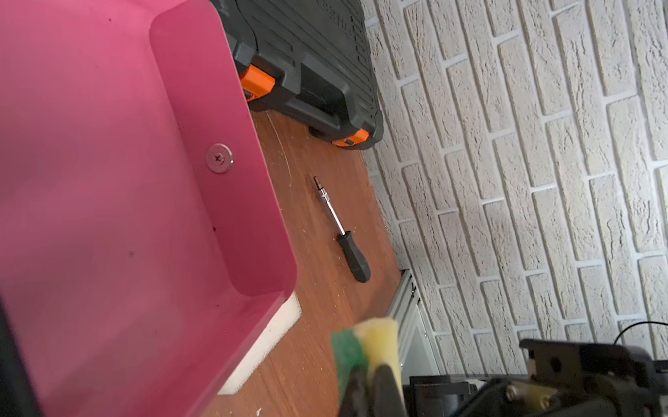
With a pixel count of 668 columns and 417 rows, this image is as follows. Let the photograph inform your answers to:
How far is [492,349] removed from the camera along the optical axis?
72.0cm

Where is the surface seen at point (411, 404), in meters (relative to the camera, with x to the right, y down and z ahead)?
(0.101, 0.233, 0.435)

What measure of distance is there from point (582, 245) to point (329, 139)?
49.5 centimetres

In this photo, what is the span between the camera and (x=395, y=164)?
2.242ft

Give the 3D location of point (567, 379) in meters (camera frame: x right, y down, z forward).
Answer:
(0.110, 0.075, 0.150)

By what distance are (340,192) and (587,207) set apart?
440 mm

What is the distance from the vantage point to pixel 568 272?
1.968ft

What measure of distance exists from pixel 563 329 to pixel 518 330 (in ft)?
0.272

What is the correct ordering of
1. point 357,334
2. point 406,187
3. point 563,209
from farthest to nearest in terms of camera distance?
point 406,187
point 563,209
point 357,334

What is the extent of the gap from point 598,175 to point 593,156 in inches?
1.30

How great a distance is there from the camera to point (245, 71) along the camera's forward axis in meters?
0.317

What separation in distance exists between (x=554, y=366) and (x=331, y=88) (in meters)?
0.373

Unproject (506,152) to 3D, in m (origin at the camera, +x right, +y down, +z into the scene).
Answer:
(0.320, -0.097, 0.582)

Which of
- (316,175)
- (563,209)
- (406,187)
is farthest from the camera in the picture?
(406,187)

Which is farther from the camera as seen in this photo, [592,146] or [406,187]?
[406,187]

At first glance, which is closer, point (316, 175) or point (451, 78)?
point (316, 175)

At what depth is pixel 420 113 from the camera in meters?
0.630

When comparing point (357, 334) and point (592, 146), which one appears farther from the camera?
point (592, 146)

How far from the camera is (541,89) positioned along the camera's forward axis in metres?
0.525

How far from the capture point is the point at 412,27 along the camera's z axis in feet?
1.922

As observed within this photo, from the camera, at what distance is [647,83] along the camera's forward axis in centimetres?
45.7

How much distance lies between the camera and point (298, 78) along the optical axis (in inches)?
14.30

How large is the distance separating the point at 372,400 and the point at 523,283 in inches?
26.89
